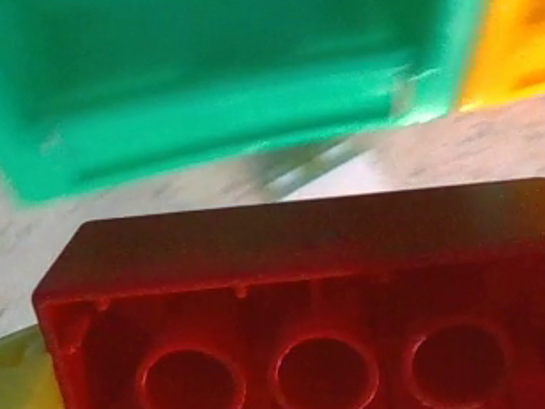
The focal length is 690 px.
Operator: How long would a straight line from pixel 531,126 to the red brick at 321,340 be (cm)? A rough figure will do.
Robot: Somewhere around 17 centimeters.
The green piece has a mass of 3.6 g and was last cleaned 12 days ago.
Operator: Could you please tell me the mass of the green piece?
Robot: 3.6 g
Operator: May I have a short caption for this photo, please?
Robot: Close-up of colourful plastic toy pieces
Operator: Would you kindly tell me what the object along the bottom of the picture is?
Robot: A toy building brick
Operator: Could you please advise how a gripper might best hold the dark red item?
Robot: Pinch its opposite outer walls
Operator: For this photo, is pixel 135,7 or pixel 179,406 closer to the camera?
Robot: That would be pixel 179,406.
